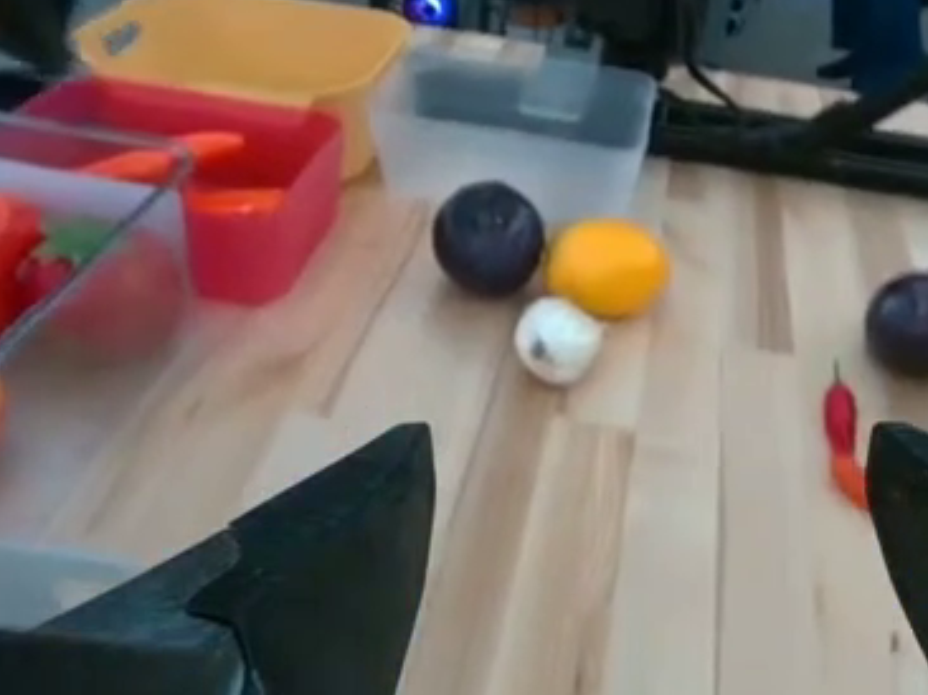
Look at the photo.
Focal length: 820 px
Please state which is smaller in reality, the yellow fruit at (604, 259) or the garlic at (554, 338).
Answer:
the garlic
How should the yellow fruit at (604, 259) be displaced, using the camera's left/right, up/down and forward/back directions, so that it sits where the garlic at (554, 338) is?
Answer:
left by 28 mm, then down by 44 mm, then back by 41 mm
